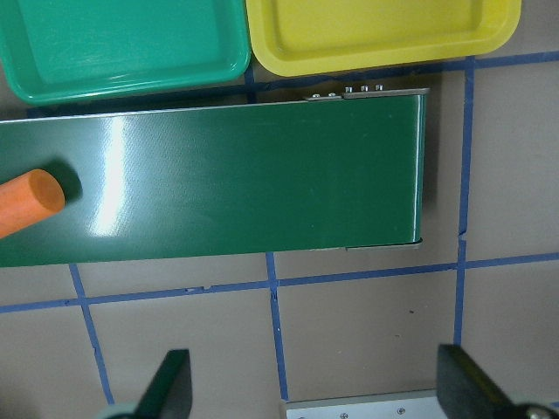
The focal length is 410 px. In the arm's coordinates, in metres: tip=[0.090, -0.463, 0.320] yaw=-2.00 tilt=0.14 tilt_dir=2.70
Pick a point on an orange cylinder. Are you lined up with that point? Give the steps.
Orange cylinder: at (31, 196)
Where the gripper would land: (293, 203)
Offset right in the picture ~ -0.245 m
Offset up in the picture ~ 0.019 m
Picture right, in the arm's axes = (cos(yaw), sin(yaw)) = (cos(-2.00), sin(-2.00)) = (-0.416, -0.909)
Picture up, in the arm's axes = (-sin(yaw), cos(yaw)) = (0.909, -0.416)
Move = offset right * picture right + offset up * picture up = -0.245 * (-0.416, -0.909) + 0.019 * (0.909, -0.416) = (0.119, 0.215) m
Target = tip + move = (0.090, -0.463) + (0.119, 0.215) = (0.209, -0.248) m
Distance to move = sqrt(0.119**2 + 0.215**2) = 0.246 m
Lined up (within 0.02 m)? 0.246 >= 0.02, so no
